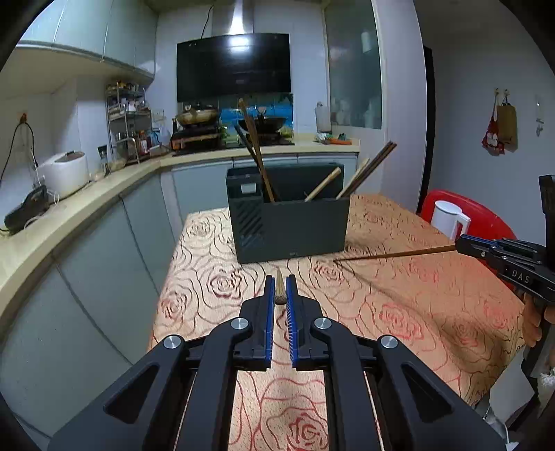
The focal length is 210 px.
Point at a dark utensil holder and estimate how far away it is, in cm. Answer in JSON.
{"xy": [291, 227], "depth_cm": 37.0}
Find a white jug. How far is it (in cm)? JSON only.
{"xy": [447, 217], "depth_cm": 65.1}
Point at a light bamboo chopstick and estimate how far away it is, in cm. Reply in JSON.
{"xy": [336, 171], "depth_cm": 31.8}
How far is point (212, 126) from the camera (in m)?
1.18
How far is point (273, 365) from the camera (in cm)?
21.5
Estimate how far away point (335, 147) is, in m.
1.18
